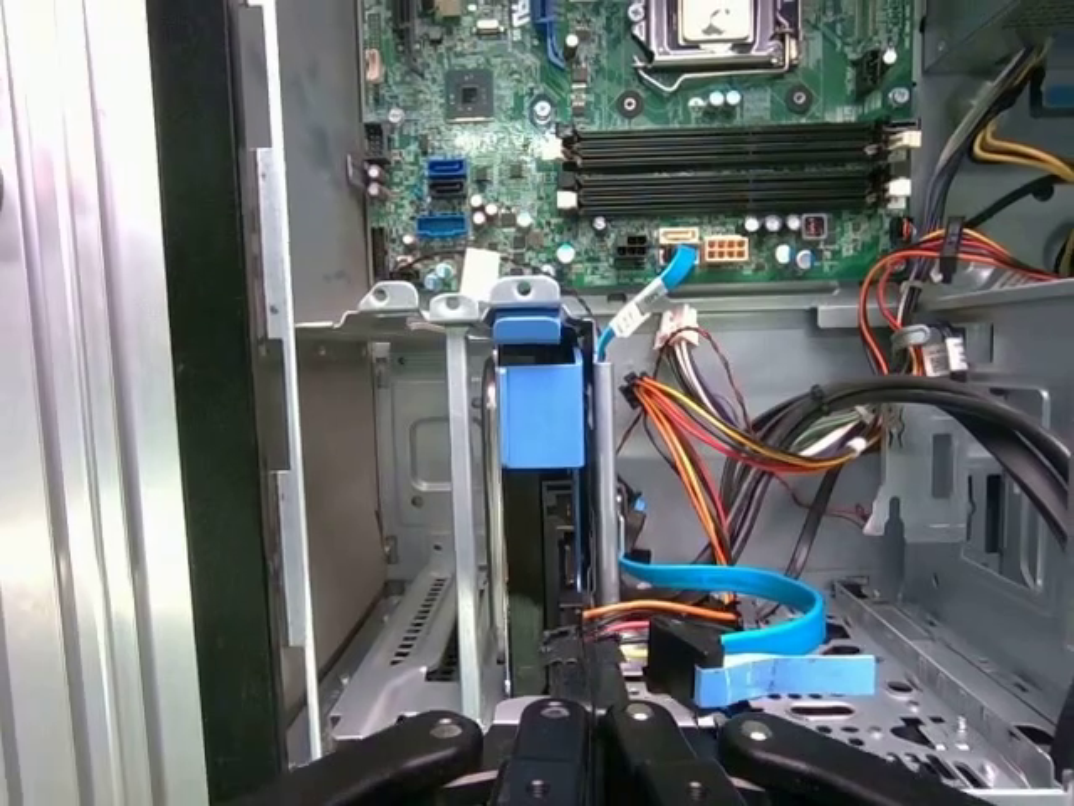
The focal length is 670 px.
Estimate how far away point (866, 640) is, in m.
0.274
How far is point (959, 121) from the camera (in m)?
0.304
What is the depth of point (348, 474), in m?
0.277
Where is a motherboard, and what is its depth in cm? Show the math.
Pixel: (576, 138)
Edge pixels: (364, 145), (915, 145)
Apparent span = 915 - 364 = 551 px
Real span: about 23.9 cm
Depth = focal length * real span / apparent span = 670 * 23.9 / 551 = 29.1 cm
